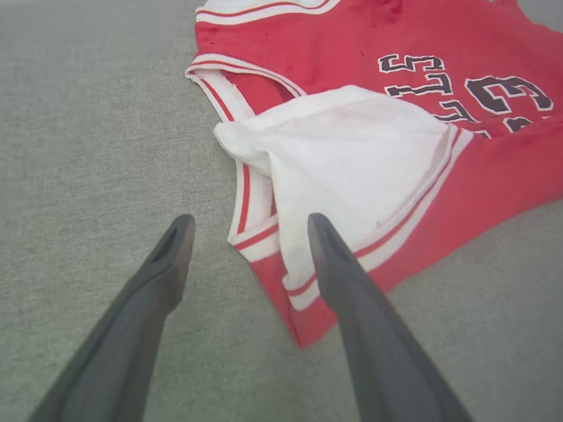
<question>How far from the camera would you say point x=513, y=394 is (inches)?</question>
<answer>6.0</answer>
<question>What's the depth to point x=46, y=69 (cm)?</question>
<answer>20.6</answer>
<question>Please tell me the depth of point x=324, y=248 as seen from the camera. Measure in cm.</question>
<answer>8.8</answer>
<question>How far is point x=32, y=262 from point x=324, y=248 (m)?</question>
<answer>0.150</answer>
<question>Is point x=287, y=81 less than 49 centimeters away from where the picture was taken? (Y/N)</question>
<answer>Y</answer>
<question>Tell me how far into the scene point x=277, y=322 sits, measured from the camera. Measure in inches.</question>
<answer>5.8</answer>
